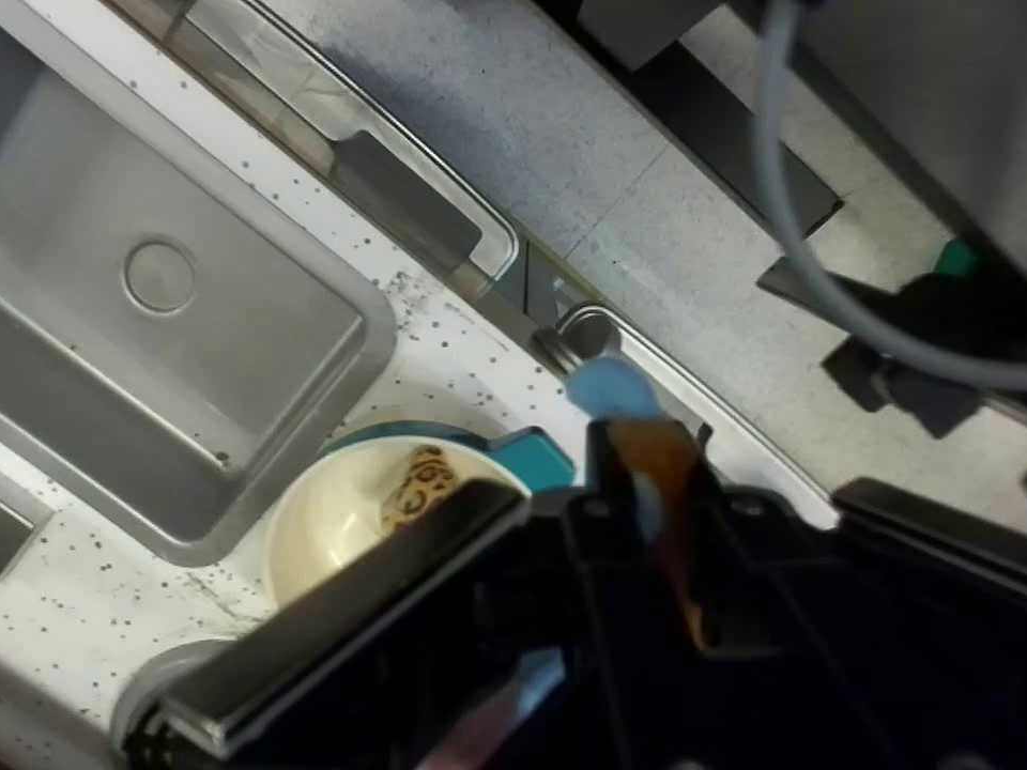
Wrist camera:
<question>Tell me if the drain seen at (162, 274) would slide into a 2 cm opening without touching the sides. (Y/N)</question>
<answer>N.</answer>
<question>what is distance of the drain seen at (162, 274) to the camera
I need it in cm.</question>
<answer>The drain seen at (162, 274) sits 44.3 cm from the camera.</answer>
